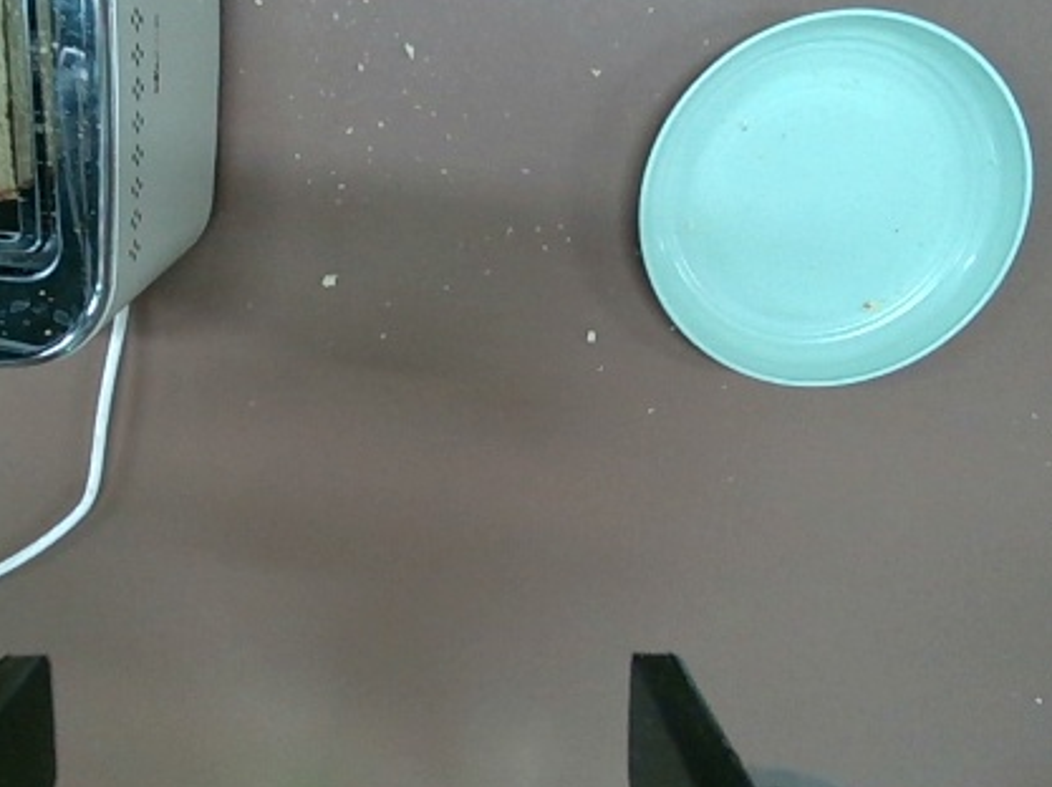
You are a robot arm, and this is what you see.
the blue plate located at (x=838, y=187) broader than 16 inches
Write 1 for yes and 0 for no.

0

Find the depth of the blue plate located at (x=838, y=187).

52 centimetres

